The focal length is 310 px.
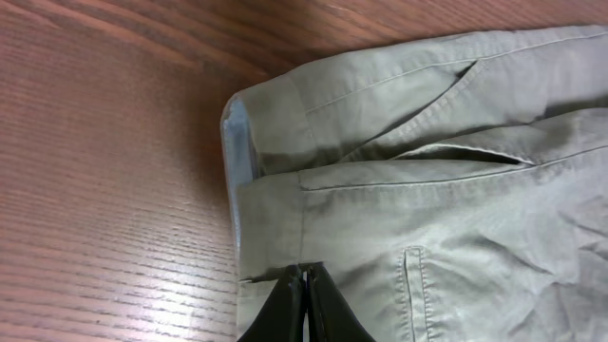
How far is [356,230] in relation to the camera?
0.557 feet

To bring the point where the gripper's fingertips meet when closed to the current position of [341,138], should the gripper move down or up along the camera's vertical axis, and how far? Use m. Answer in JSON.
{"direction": "up", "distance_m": 0.055}

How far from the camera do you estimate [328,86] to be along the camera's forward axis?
0.637 feet

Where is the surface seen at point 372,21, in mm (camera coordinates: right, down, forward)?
(47, -107, 220)

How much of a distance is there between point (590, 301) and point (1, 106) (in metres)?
0.42

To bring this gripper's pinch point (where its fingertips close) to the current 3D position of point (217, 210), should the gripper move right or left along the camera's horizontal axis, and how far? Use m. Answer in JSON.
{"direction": "left", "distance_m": 0.055}

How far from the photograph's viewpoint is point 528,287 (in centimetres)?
22.3

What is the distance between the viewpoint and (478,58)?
0.754 ft

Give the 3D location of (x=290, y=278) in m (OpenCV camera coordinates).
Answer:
(-0.004, 0.028, 0.080)

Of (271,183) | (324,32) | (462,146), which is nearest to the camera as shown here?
(271,183)

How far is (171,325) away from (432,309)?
16.1cm

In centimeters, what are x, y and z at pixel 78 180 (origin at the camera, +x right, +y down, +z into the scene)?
(-12.8, 0.5, 17.1)

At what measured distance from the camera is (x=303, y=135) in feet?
0.62

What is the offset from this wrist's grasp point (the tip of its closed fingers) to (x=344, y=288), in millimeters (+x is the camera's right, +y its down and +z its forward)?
(23, 35, 87)

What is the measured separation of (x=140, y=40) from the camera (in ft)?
0.58

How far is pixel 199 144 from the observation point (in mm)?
189

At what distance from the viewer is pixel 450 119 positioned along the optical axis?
21.3 centimetres

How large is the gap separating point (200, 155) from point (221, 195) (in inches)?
1.09

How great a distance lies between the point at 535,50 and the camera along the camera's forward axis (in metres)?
0.24

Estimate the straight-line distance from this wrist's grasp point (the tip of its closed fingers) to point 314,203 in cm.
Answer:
7.3

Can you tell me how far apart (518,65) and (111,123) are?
289mm

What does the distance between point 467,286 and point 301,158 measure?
0.14m

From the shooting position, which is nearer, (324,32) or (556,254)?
(324,32)

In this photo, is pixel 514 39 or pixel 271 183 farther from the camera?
pixel 514 39

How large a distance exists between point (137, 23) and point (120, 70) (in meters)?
0.03

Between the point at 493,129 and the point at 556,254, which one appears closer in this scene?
the point at 493,129

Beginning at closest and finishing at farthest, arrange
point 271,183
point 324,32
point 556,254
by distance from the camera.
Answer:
point 271,183
point 324,32
point 556,254
